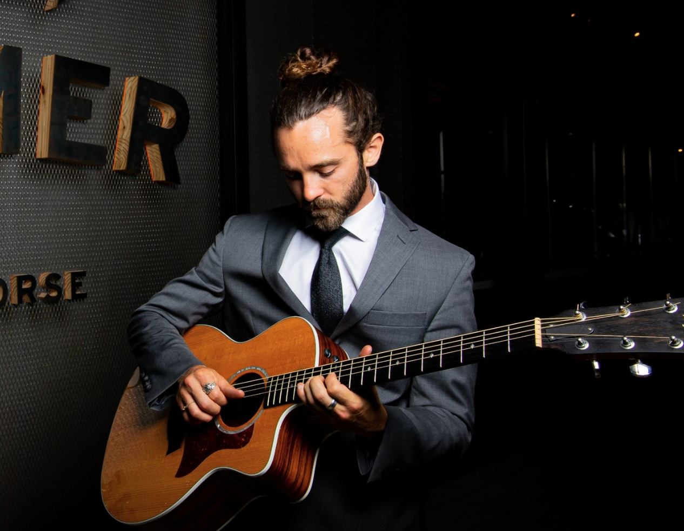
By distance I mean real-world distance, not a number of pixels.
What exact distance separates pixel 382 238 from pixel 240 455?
0.60 m

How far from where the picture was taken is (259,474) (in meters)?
1.33

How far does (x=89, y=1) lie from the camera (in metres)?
2.38

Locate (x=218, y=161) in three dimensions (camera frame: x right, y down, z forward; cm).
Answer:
(-53, -44, 279)

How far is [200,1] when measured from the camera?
271cm

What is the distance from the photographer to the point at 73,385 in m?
2.38

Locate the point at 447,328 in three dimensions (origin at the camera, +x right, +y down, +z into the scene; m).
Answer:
(0.24, 0.15, 1.52)

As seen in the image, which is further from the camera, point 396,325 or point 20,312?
point 20,312

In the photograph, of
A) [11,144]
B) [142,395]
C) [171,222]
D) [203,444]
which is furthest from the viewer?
[171,222]

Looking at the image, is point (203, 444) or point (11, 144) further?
point (11, 144)

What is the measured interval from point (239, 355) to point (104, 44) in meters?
1.45

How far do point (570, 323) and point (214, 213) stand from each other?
6.45ft

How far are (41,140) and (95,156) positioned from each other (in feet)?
0.62

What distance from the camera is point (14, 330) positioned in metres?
2.22

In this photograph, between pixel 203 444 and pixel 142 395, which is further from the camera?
pixel 142 395

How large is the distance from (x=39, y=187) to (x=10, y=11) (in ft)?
1.91

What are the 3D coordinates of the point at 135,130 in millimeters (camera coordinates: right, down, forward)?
(-770, -504, 2436)

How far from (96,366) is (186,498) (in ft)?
3.76

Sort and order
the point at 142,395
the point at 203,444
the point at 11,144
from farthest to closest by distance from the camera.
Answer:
the point at 11,144
the point at 142,395
the point at 203,444

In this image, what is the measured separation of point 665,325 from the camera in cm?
99

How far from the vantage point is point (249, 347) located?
1.61m

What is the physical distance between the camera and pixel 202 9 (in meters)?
2.72

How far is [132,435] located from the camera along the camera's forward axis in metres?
1.72
